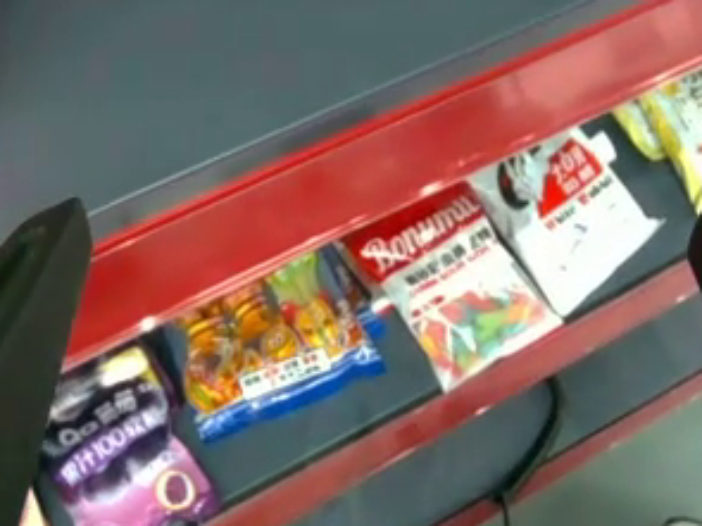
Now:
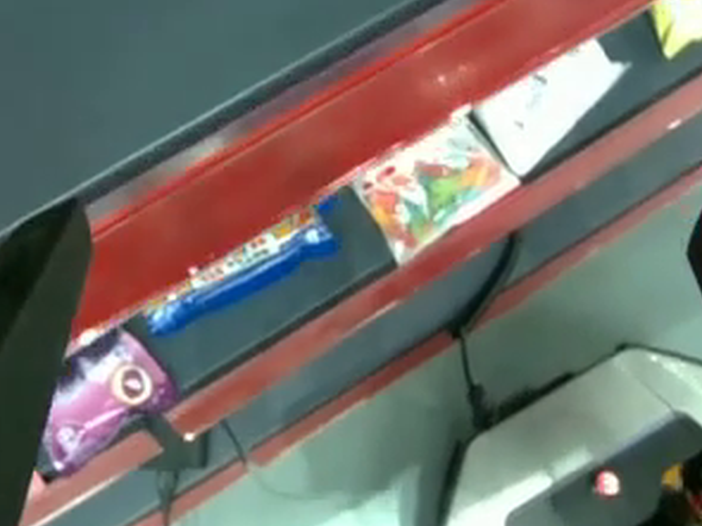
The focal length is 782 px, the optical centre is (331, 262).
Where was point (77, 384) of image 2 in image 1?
[122, 485]
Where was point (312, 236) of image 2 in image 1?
[362, 357]
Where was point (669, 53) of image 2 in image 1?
[701, 212]
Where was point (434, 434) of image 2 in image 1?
out of view
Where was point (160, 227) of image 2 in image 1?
[257, 209]
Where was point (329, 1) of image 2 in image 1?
[408, 47]
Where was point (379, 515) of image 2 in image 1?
out of view
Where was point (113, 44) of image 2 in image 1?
[230, 70]
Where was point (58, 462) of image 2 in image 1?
out of view
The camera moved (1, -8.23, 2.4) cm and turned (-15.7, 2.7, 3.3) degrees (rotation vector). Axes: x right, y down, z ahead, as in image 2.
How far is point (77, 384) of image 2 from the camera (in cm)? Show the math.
Same point in image 1: (122, 485)
Lens distortion: small
Corrected for the turn = (122, 485) rotated by (15.7, -2.7, -3.3) degrees = (98, 279)
Disparity in y = 279 - 384 = -105 px
Pixels from centre = 279 - 262 = 17 px
Depth = (focal length · move down - pixels from centre · move ahead) / disparity = (782 · (-8.23) - 17 · 2.4) / (-105) = (-6435.86 - 40.8) / (-105) = -6476.66 / (-105) = 61.7 cm
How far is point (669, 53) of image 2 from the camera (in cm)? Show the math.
Same point in image 1: (701, 212)
Lens distortion: small
Corrected for the turn = (701, 212) rotated by (15.7, -2.7, -3.3) degrees = (668, -31)
Disparity in y = -31 - 53 = -84 px
Pixels from centre = -31 - 262 = -293 px
Depth = (focal length · move down - pixels from centre · move ahead) / disparity = (782 · (-8.23) - (-293) · 2.4) / (-84) = (-6435.86 - (-703.2)) / (-84) = -5732.66 / (-84) = 68.2 cm
